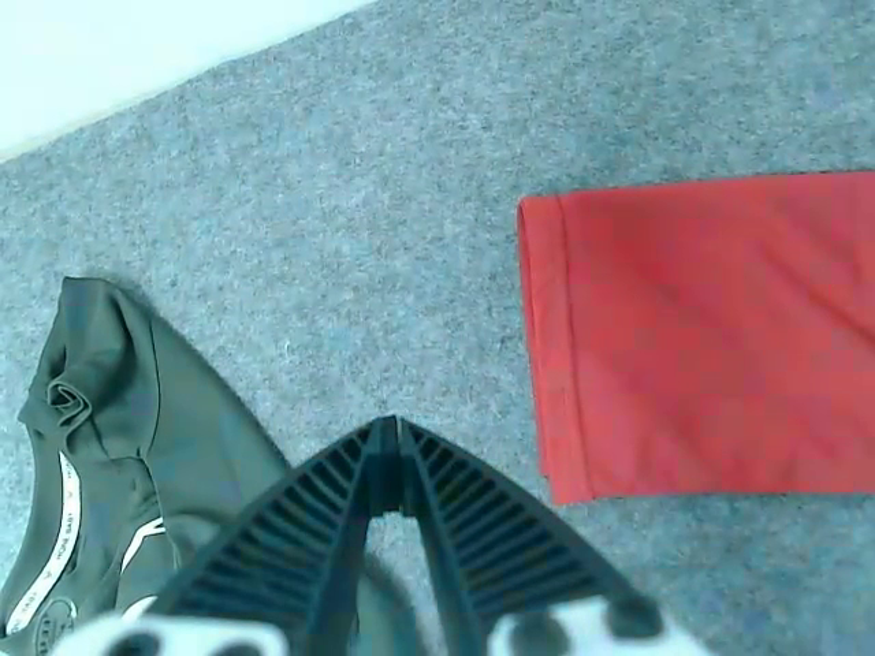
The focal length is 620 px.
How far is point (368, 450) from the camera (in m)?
0.117
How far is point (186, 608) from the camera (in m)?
0.080
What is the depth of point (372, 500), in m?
0.118
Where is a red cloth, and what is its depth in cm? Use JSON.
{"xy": [700, 313], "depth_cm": 29.7}
